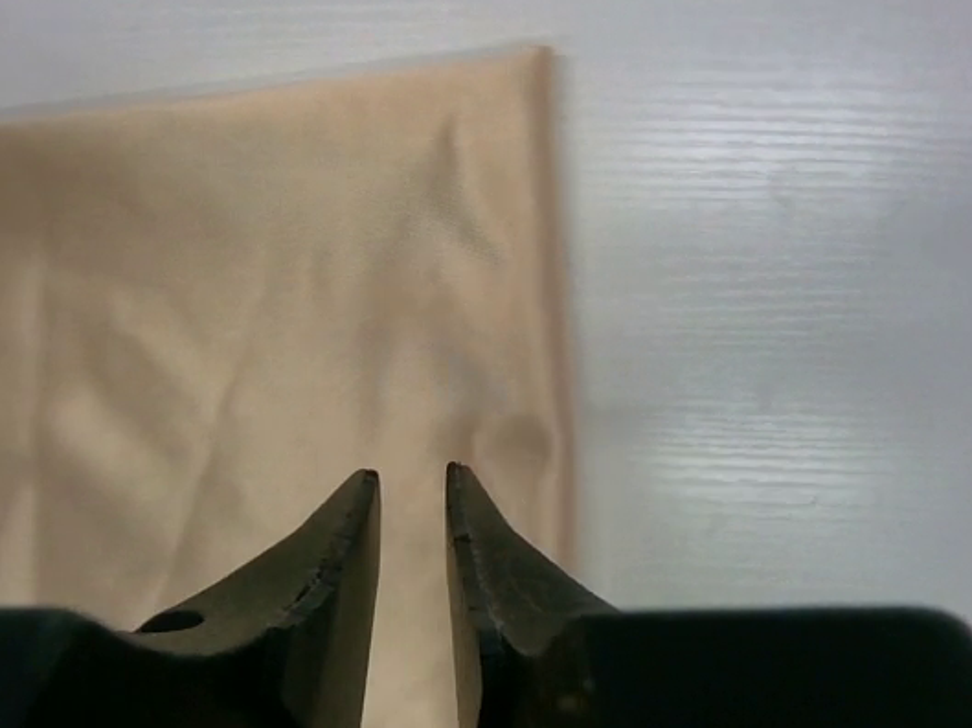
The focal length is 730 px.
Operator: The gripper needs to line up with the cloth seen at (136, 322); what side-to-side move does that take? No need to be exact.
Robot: left: 3 inches
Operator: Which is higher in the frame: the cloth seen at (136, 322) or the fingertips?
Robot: the cloth seen at (136, 322)
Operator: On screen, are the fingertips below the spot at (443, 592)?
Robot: no
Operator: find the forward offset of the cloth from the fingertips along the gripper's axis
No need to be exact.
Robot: 3 inches
